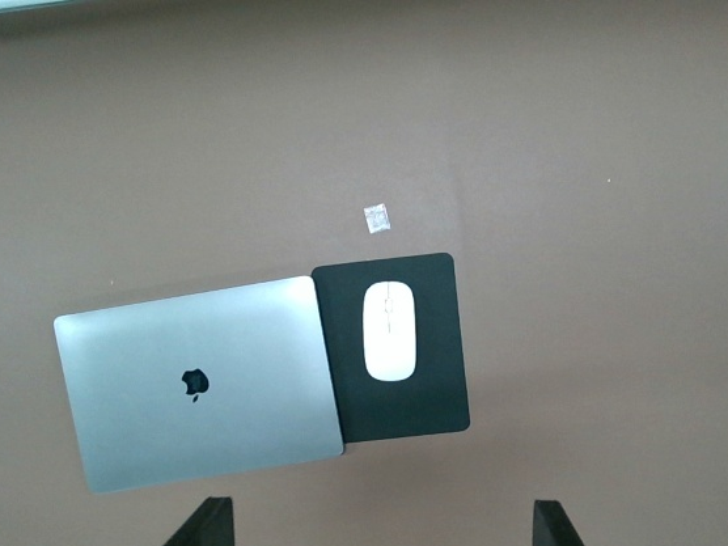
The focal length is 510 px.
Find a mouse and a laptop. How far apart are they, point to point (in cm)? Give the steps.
Mouse: pixel (388, 300), depth ≈ 57.8 cm
Laptop: pixel (200, 385), depth ≈ 57.8 cm
Difference in the image plane ≈ 23.5 cm
Depth difference = 57.8 - 57.8 = 0.0 cm
Straight-line distance = √(difference in the image plane² + depth difference²) = √(23.5² + 0.0²) = 23.5 cm
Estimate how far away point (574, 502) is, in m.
0.601
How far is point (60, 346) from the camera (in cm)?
57.6
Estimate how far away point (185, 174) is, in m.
0.571
